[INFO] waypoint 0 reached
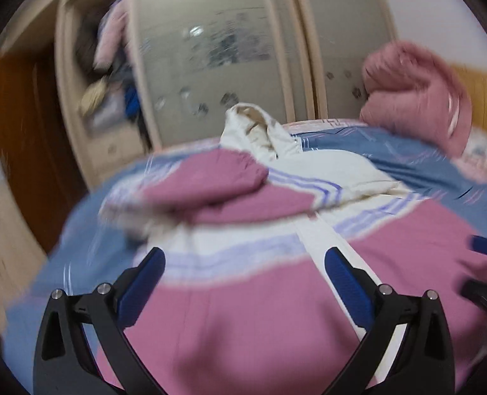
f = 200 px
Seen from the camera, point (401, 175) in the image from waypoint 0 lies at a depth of 0.36 meters.
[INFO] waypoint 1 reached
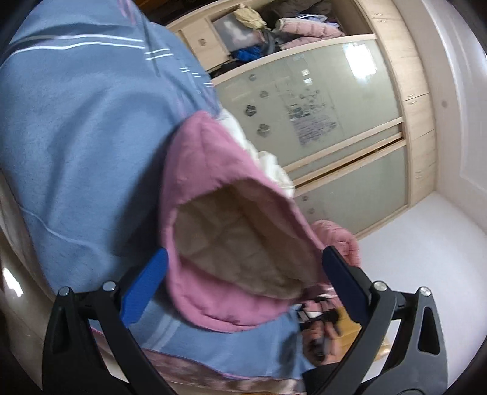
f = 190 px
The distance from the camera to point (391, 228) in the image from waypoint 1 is 1.47 meters.
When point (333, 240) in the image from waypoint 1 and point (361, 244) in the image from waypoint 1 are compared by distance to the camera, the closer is point (333, 240) in the image from waypoint 1.
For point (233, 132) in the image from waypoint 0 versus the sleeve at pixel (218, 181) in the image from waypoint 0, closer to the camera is the sleeve at pixel (218, 181) in the image from waypoint 0.
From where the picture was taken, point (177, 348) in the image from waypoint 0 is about 0.13 meters away.
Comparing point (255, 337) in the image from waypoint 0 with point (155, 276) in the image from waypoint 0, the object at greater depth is point (255, 337) in the image from waypoint 0.
